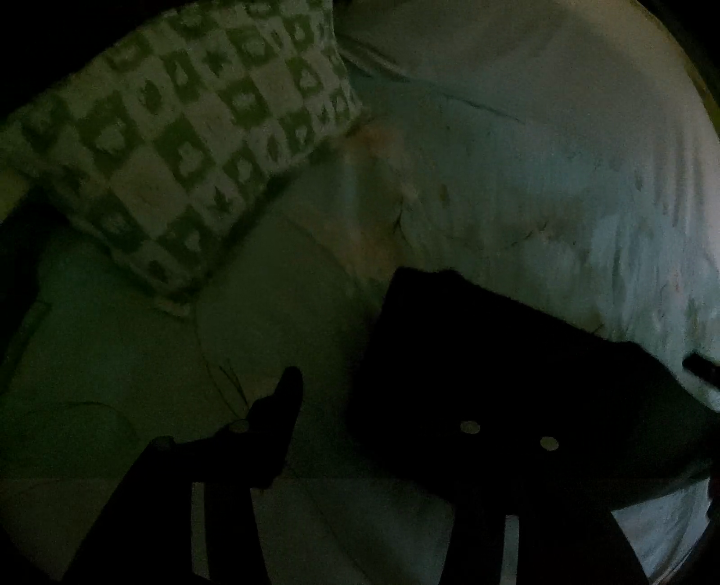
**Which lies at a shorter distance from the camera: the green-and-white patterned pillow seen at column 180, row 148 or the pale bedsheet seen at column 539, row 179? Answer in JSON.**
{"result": "green-and-white patterned pillow"}

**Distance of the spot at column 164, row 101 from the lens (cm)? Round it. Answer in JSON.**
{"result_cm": 12}

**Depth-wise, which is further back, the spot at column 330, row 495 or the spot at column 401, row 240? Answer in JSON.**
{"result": "spot at column 401, row 240"}

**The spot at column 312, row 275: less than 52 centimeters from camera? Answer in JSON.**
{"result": true}

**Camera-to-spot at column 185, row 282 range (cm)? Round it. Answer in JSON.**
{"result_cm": 21}

